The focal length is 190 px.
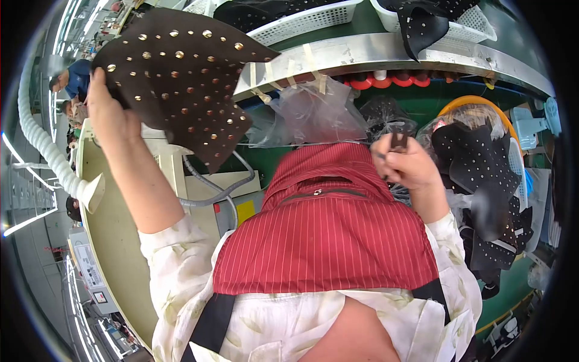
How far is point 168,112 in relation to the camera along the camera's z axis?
223 mm

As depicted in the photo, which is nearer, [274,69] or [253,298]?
[253,298]

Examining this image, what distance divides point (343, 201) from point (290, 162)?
416 millimetres

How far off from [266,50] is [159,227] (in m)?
0.292

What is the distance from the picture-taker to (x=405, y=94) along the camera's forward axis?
2.392ft

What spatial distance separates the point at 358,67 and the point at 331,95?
0.108 metres

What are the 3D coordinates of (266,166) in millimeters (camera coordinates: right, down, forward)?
(-114, -85, 1209)

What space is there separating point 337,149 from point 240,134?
1.131 ft

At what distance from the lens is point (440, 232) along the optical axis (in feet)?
0.715

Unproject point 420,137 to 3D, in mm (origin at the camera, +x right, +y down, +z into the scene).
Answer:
(395, -120, 422)

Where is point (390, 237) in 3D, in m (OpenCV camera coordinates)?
(0.119, 0.065, 0.175)

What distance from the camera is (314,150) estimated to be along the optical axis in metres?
0.641

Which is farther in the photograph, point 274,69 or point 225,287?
point 274,69

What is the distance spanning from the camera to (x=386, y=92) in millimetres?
764

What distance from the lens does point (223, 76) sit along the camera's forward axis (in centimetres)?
26.4

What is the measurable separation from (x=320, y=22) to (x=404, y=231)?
18.69 inches

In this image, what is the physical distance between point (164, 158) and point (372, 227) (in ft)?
1.893

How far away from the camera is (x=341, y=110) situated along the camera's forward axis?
0.461 metres

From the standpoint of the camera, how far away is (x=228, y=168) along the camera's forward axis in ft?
4.307

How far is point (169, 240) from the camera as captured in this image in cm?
22.5
